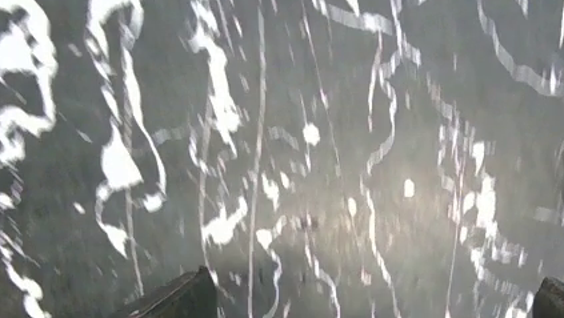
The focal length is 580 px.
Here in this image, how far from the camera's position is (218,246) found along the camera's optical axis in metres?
0.246

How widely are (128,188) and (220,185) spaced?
0.121 feet

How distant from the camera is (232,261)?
0.802 ft

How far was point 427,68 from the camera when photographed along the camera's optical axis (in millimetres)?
262

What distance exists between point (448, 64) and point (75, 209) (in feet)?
0.565

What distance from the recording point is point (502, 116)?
259mm

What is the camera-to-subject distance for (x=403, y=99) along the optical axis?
0.259 metres

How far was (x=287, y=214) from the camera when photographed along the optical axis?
24.9 centimetres

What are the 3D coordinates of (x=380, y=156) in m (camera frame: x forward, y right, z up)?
(0.254, 0.044, 0.001)

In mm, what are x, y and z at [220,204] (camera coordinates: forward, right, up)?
(249, -25, -19)

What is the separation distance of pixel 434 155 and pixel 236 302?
4.23 inches

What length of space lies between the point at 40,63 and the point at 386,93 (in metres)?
0.144

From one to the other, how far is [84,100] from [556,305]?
0.204 m

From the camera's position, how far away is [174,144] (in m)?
0.253

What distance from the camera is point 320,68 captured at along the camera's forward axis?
0.261 m

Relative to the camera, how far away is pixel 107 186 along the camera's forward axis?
0.818 ft

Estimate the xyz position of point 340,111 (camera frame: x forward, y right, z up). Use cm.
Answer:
(25.7, 2.7, 2.1)
